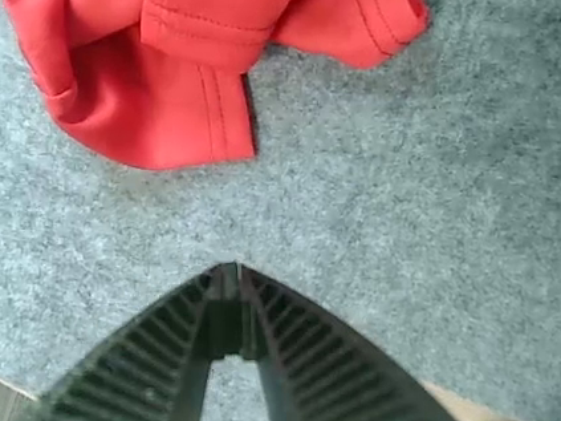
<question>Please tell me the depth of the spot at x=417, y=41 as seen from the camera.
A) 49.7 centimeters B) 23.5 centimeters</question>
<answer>B</answer>
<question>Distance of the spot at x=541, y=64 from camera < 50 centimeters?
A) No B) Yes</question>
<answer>B</answer>
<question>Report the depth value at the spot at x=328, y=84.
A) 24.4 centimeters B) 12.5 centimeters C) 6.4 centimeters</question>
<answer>A</answer>
